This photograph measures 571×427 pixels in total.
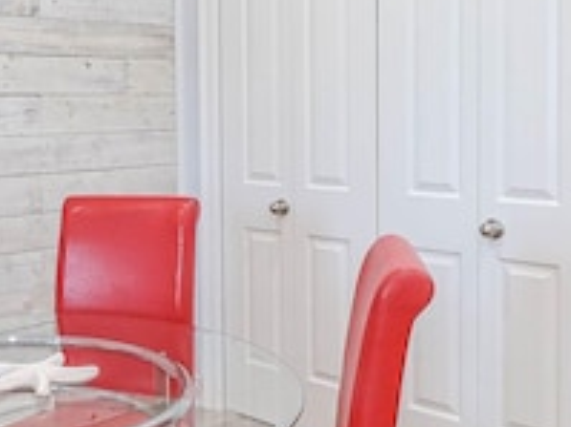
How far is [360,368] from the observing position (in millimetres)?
1441

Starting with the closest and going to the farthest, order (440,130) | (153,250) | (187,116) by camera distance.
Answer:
(153,250)
(440,130)
(187,116)

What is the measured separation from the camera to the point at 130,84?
3500 millimetres

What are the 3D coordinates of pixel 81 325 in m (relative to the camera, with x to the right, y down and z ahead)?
(-0.57, 0.31, 2.49)

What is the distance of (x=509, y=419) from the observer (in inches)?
116

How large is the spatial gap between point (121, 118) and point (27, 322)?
0.87 m

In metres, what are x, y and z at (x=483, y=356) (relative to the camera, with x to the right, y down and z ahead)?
(0.60, 0.44, 2.98)

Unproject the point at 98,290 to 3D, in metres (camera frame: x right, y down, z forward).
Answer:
(-0.54, 0.22, 2.56)

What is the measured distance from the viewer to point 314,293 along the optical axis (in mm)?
3407

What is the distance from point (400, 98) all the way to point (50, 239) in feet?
4.37

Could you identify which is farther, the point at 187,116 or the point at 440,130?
the point at 187,116

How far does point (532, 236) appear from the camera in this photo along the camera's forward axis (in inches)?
111

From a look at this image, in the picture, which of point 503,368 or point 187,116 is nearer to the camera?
point 503,368

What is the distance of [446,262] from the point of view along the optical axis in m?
3.02

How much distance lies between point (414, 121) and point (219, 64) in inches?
36.0

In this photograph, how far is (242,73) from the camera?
3510 mm

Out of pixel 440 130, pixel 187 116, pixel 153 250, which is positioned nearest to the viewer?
pixel 153 250

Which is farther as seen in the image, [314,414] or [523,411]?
[314,414]

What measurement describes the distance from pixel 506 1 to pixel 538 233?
699 mm

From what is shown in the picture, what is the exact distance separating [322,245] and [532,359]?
83 cm

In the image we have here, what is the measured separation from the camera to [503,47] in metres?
2.83

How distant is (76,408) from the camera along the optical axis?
5.92 feet

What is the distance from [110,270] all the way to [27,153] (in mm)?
817
